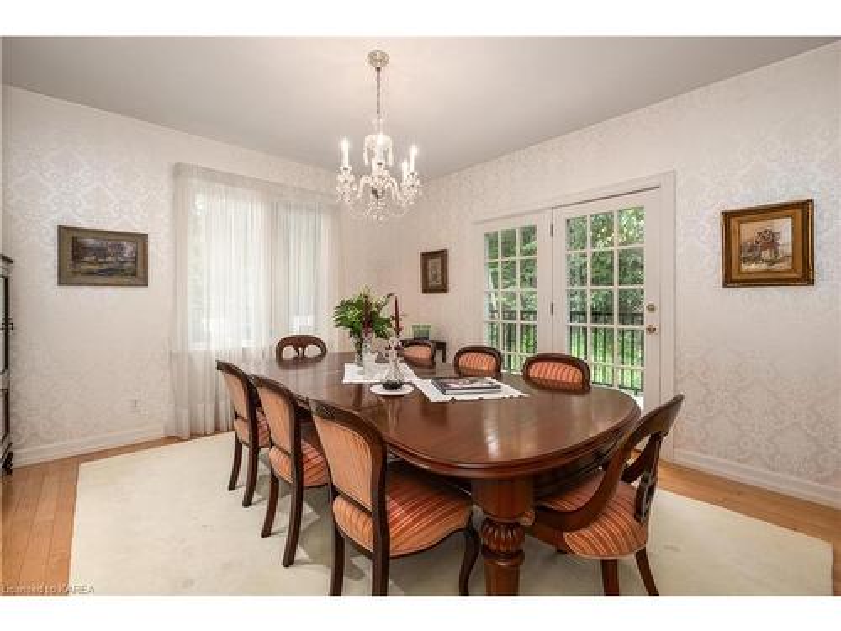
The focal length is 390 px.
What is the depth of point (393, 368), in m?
1.919
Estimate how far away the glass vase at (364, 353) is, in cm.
237.1
